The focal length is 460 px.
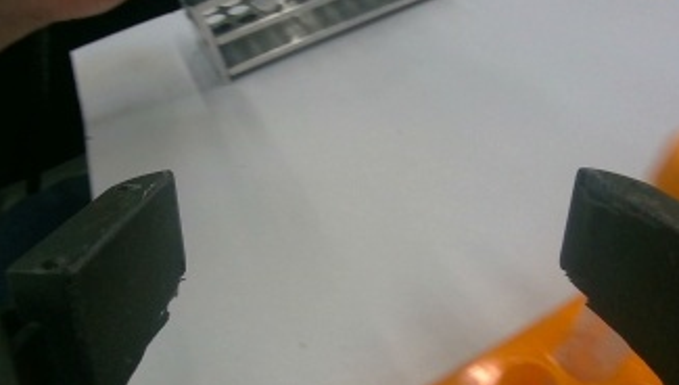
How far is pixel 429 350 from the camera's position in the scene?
204mm

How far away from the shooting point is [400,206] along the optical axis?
0.268 meters

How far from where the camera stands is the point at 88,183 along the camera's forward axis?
1.367ft

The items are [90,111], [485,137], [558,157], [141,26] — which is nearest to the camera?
[558,157]

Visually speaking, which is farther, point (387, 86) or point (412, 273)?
point (387, 86)

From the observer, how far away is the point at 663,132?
0.271 m

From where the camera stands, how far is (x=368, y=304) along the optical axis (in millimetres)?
226

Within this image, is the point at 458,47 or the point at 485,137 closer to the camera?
the point at 485,137

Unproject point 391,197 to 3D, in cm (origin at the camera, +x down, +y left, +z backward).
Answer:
(0.3, -3.1, -27.4)

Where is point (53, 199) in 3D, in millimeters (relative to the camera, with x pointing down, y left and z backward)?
(6, 253, -399)

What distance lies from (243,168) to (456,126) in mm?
150

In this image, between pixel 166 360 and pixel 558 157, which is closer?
pixel 166 360

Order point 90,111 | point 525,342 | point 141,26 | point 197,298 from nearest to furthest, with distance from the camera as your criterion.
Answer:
point 525,342, point 197,298, point 90,111, point 141,26

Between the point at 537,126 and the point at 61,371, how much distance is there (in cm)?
29.4

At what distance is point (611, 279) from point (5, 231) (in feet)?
1.430

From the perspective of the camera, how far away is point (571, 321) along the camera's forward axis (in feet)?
0.500

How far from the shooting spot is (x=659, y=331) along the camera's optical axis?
0.235 ft

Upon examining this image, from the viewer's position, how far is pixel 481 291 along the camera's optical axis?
0.219 meters

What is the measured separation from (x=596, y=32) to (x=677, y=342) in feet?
1.183

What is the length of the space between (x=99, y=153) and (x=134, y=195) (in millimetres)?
324

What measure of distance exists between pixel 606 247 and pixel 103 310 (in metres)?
0.085

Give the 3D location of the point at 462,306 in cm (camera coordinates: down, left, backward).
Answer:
(5.4, -5.9, -21.6)

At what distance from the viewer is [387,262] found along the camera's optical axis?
0.793 ft
